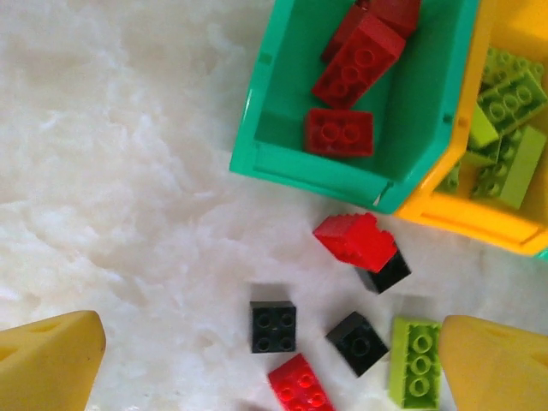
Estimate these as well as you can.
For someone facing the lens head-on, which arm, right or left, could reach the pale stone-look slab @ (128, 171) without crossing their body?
Right.
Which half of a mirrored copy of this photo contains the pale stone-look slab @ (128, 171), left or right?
Right.
